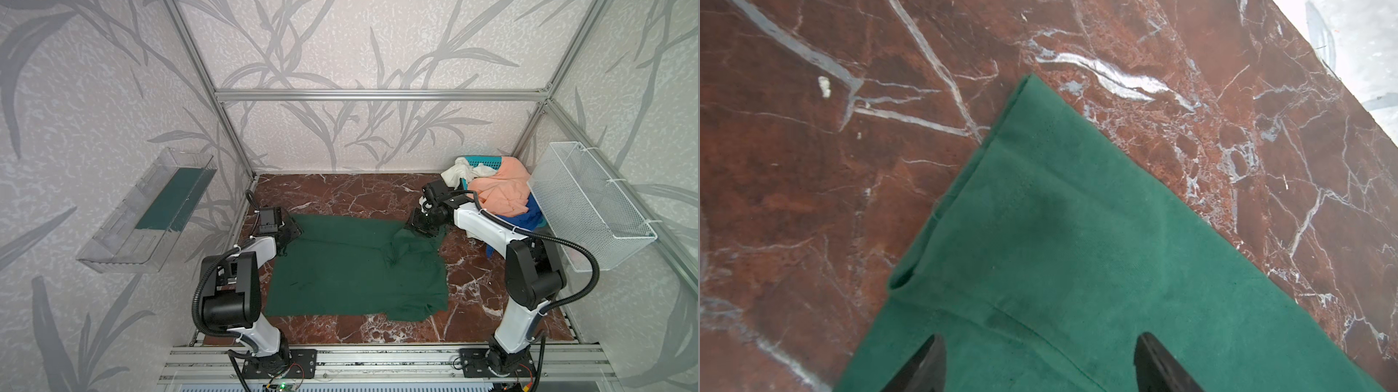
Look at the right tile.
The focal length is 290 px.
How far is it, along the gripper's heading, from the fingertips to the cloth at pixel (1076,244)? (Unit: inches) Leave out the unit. 2.6
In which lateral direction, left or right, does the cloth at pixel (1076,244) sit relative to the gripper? right
